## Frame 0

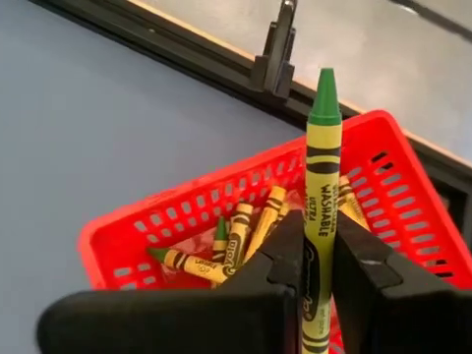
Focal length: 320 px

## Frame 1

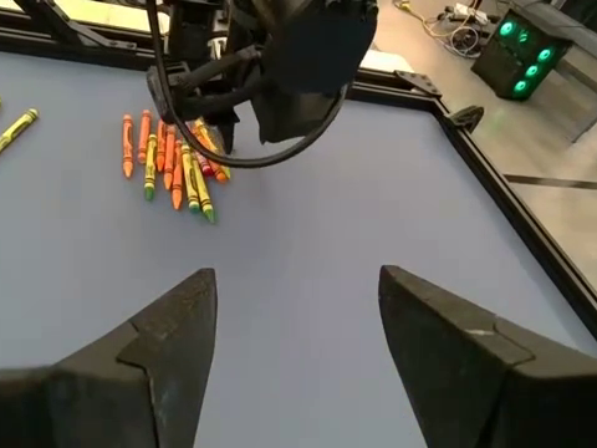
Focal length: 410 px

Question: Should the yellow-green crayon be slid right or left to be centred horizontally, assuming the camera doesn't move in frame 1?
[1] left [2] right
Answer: 2

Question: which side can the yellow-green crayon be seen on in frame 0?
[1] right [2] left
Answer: 1

